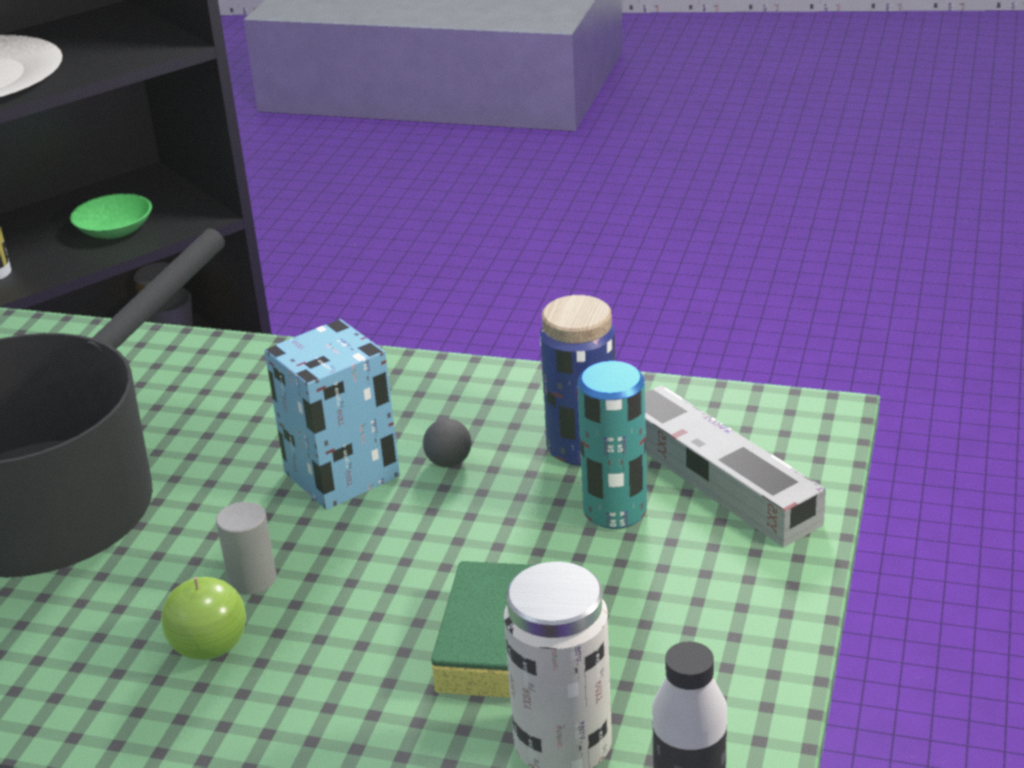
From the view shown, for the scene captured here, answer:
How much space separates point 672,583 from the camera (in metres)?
1.275

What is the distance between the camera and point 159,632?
4.141 feet

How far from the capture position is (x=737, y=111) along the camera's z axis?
408.3 centimetres

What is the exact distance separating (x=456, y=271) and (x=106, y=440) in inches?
85.83

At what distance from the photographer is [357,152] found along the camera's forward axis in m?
4.009

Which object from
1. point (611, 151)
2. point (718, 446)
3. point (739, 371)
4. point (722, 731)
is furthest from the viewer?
point (611, 151)

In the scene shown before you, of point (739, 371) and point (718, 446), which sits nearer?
point (718, 446)

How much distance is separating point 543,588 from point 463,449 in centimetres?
35.5

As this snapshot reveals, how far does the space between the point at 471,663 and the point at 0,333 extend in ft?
2.461

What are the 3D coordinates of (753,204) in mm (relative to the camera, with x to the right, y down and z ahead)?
(541, -402, 3649)

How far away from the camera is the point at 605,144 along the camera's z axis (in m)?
3.964

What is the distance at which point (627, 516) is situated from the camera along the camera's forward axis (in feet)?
4.356

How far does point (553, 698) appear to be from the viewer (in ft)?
3.499

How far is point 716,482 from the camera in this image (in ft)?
4.424

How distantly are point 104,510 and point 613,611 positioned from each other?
42.8 centimetres

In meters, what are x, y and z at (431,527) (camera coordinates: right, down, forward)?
(-0.067, 0.119, 1.354)

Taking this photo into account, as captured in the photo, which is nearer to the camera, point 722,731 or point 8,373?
point 722,731
